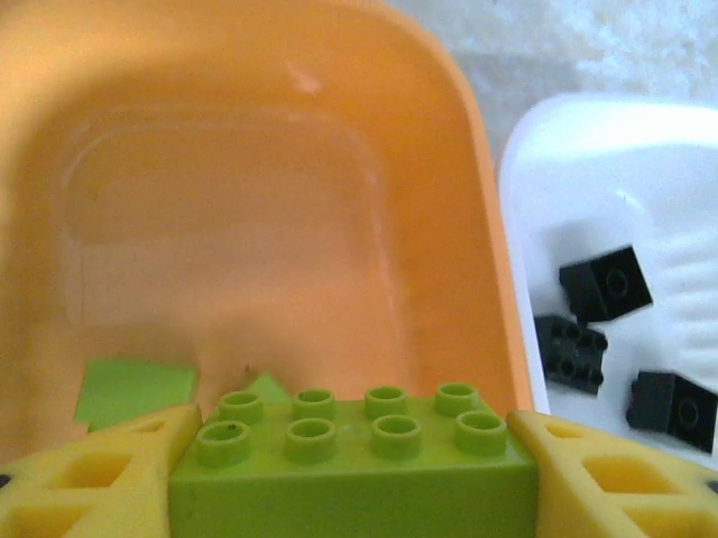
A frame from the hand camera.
1. If one arm comes in from the left edge of the photo and another from the right, which arm is nearer to the orange-yellow plastic tray at <248, 185>, right or left?
left
2. With pixel columns counted from the left edge, is the centre column minus the orange-yellow plastic tray at <248, 185>'s column negative or positive?
positive
